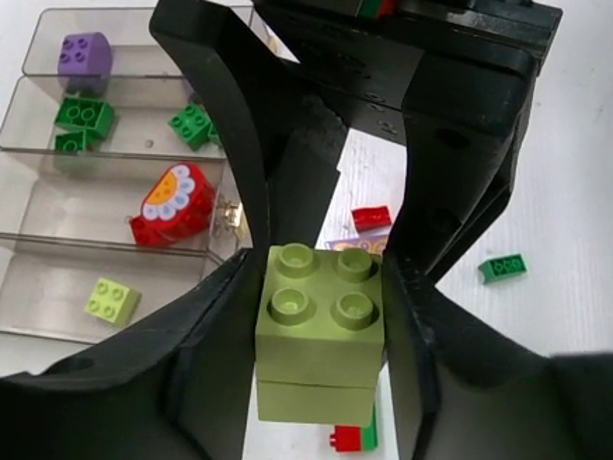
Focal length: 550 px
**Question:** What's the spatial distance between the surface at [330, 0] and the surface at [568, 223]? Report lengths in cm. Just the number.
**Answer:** 40.2

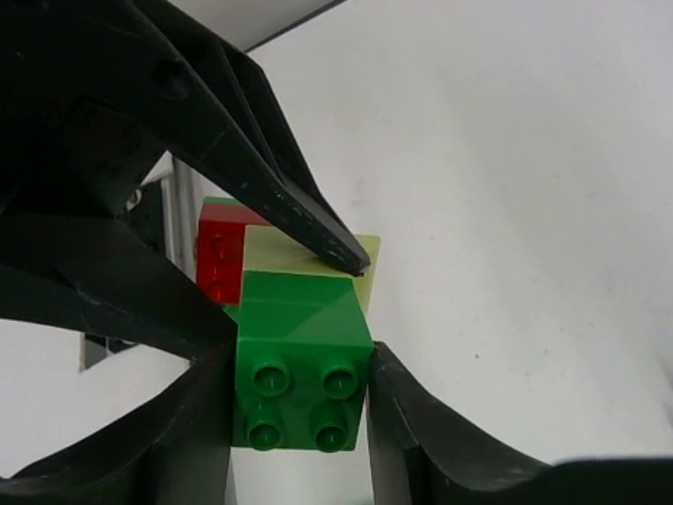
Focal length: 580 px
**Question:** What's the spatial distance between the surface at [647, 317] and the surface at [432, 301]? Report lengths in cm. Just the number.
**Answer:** 15.2

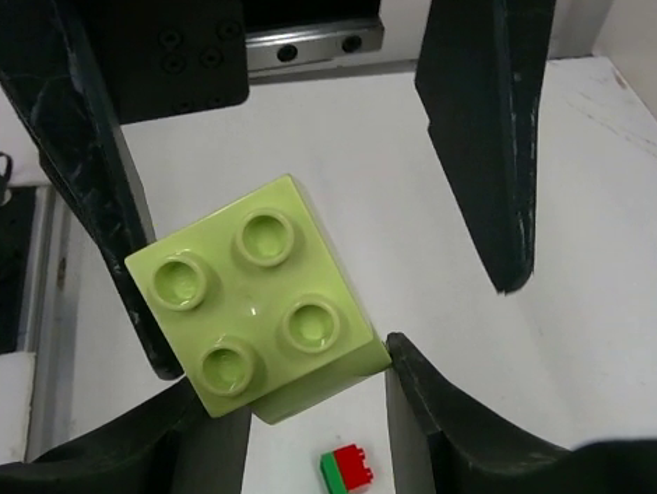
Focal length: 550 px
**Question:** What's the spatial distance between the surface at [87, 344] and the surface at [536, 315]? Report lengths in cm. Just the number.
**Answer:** 41.7

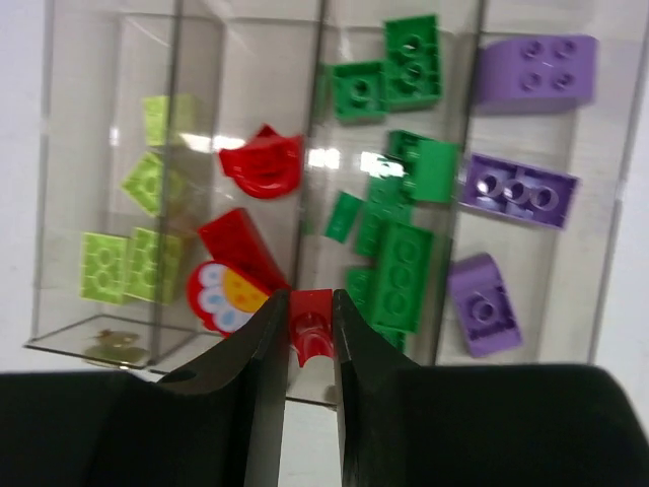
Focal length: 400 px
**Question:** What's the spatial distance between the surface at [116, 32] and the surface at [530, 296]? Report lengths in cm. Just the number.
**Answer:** 33.7

